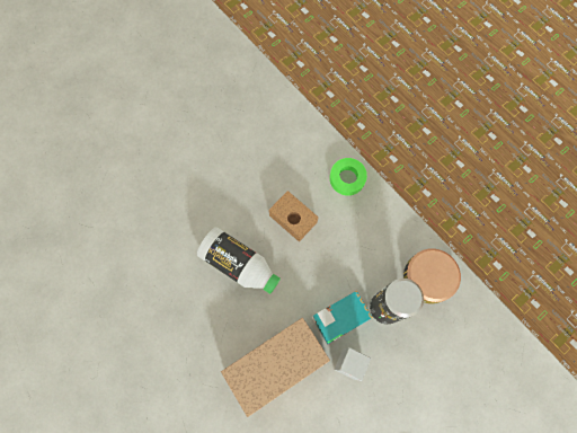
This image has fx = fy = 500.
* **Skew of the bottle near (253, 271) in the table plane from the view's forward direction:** 60 degrees
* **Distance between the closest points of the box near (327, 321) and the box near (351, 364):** 1.8 cm
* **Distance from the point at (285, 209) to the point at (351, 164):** 14.2 cm
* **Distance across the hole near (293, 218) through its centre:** 2.2 cm
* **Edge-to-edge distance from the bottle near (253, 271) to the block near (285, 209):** 6.2 cm
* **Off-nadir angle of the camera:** 16 degrees
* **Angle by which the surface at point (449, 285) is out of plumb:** 89 degrees
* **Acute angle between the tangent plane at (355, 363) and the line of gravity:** 90 degrees
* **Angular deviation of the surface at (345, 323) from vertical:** 90 degrees
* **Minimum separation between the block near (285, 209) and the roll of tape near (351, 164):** 6.4 cm
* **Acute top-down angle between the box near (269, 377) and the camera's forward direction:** 54 degrees
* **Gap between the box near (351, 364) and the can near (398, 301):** 6.2 cm
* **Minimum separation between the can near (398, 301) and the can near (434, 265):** 1.9 cm
